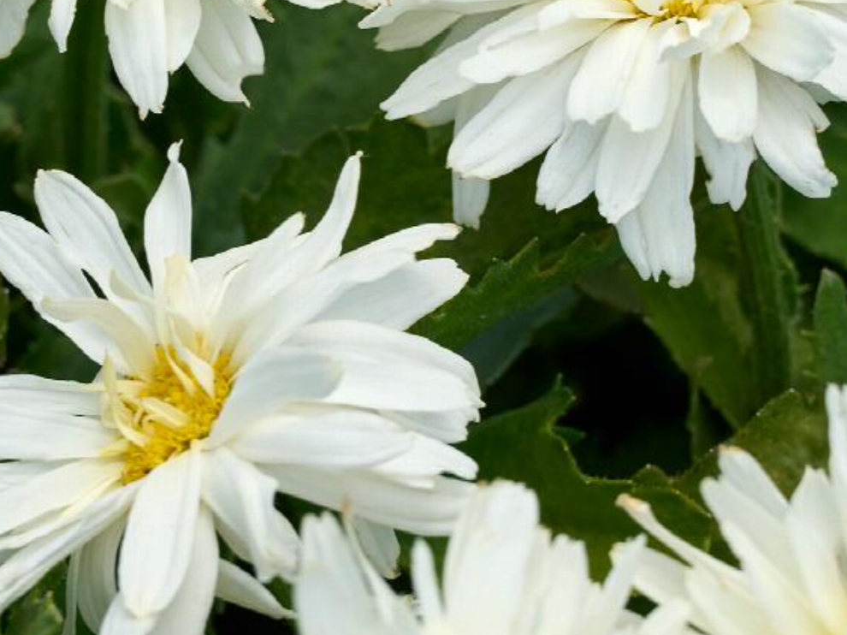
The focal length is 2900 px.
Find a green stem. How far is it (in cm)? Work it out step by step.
Pixel: (768, 285)
Edges: (757, 169), (777, 394)
Apparent span = √((777 − 757)² + (394 − 169)²) = 226 px
True span ≈ 3.6 cm
Depth = focal length × true span / apparent span = 2900 × 3.6 / 226 = 46.2 cm
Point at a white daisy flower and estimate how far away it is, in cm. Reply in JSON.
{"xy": [199, 418], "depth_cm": 40.1}
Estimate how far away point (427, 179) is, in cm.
47.6
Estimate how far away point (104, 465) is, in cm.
40.0
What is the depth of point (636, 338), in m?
0.525
